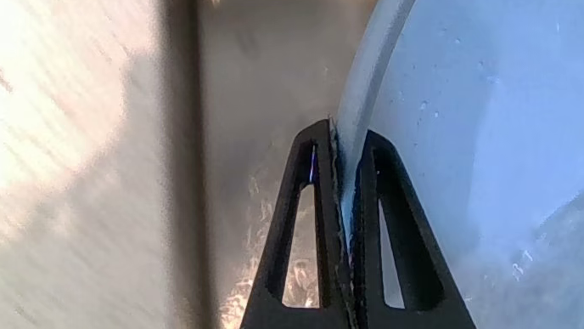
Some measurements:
- Point (73,89) is it farther from camera than point (241,154)? (Y/N)
- N
- distance from camera to point (277,87)?
- 18.0 in
- Is point (242,280) farther from the camera than point (26,289), or is it the other way around?
- Point (242,280)
- Where along the depth axis is point (86,179), counting from the camera?
- 9.0 in
- Point (126,26) — depth?
- 9.2 in
